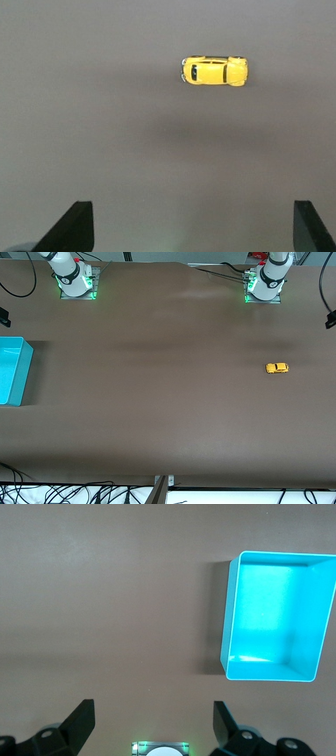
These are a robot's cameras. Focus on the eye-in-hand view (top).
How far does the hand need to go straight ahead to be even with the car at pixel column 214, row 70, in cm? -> 38.4
